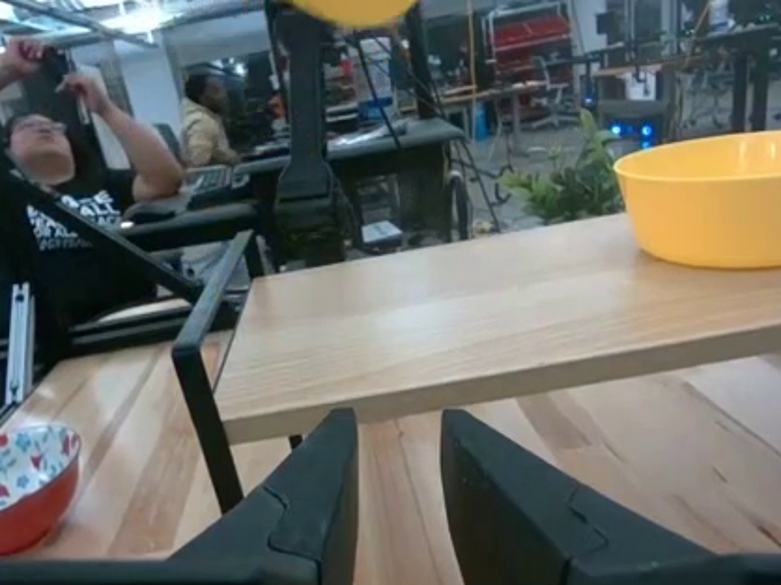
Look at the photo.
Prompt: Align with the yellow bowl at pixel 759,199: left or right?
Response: Right

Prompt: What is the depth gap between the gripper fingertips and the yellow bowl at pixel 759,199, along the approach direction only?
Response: 170 millimetres

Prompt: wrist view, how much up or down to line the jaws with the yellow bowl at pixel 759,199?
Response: Up 14 millimetres

